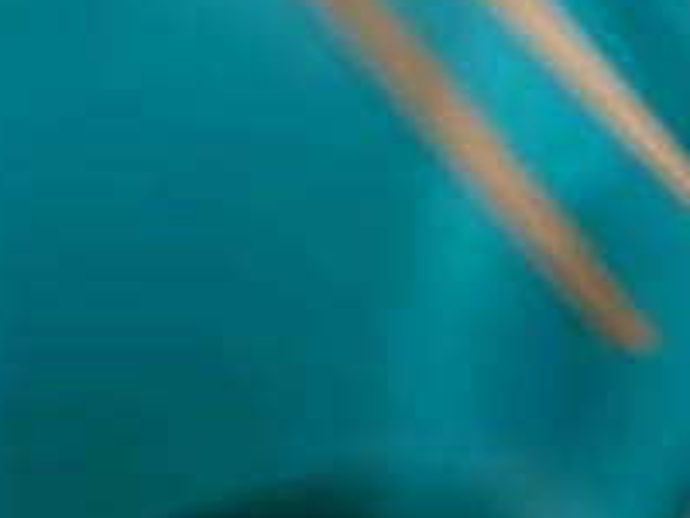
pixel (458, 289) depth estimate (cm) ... 21.8
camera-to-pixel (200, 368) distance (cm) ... 22.0
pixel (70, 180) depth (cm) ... 21.4
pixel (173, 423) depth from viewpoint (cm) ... 22.2
